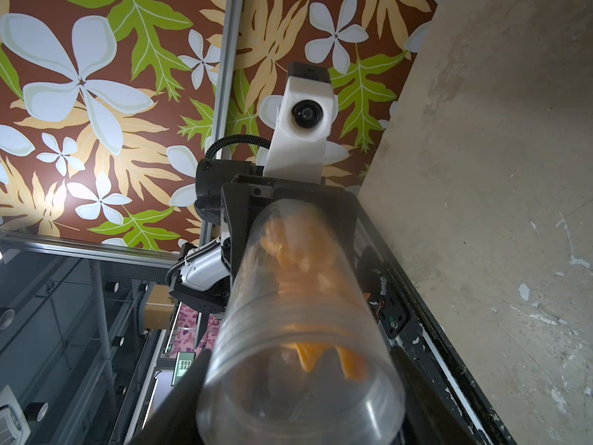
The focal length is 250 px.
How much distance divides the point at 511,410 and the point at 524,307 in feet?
0.365

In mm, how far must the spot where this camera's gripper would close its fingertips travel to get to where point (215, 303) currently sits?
431

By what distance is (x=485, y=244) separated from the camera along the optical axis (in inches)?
13.66

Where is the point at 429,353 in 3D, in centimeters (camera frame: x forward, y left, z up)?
(40.6, -21.5, -19.8)

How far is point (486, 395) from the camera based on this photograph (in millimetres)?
317

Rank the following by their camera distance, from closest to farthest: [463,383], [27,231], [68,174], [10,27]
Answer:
[463,383] < [10,27] < [68,174] < [27,231]

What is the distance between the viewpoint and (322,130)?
0.181 meters

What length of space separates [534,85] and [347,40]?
39.0 cm

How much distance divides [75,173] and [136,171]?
141 millimetres

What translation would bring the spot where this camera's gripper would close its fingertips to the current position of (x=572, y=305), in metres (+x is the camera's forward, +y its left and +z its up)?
(0.157, -0.278, -0.028)

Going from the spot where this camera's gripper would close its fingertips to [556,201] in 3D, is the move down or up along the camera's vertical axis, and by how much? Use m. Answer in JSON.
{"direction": "up", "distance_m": 0.072}

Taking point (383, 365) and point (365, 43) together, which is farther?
point (365, 43)

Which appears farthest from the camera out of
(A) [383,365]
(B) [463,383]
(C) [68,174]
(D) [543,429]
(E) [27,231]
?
(E) [27,231]

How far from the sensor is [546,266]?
0.278 metres

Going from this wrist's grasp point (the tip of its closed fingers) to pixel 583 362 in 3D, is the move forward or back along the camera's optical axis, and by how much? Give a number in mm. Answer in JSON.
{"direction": "forward", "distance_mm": 145}

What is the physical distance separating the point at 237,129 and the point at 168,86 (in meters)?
0.170

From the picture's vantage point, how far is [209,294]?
1.577 ft

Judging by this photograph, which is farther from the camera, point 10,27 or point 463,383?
point 10,27

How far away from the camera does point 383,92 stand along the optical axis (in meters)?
0.641

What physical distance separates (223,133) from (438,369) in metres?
0.605

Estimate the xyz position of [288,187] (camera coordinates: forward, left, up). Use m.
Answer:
(0.195, 0.006, 0.025)

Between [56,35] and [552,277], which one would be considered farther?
[56,35]

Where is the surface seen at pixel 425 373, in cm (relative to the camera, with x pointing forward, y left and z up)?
(40.7, -21.0, -22.9)

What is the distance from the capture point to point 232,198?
17.7cm

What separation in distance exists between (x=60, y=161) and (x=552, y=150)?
926 mm

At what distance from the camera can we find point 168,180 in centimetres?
66.5

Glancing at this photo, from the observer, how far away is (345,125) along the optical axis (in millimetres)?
668
